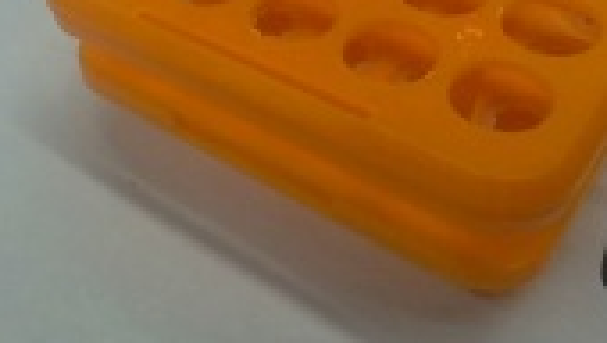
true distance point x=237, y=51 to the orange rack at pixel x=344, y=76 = 2.3 centimetres
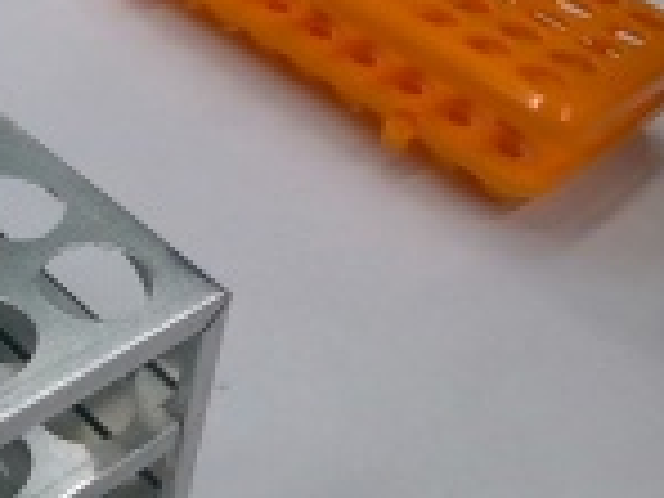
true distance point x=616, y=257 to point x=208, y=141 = 14.6 centimetres
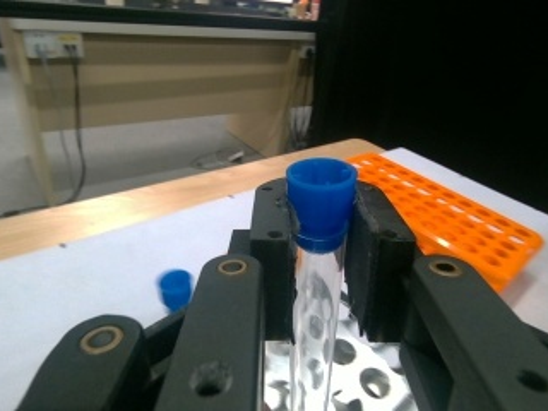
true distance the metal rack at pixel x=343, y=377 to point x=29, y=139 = 162.5 centimetres
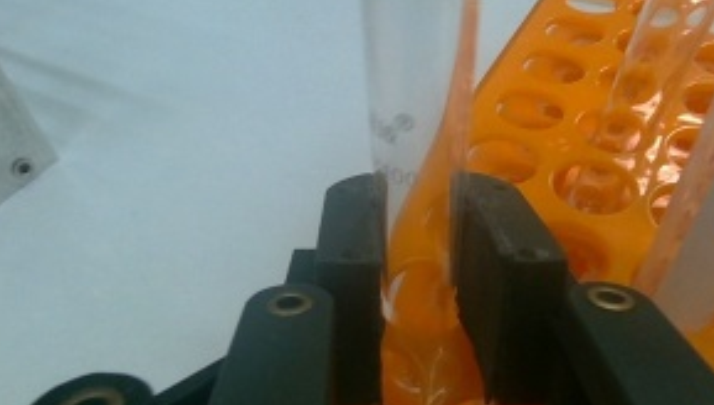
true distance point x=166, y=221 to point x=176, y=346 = 5.5 centimetres
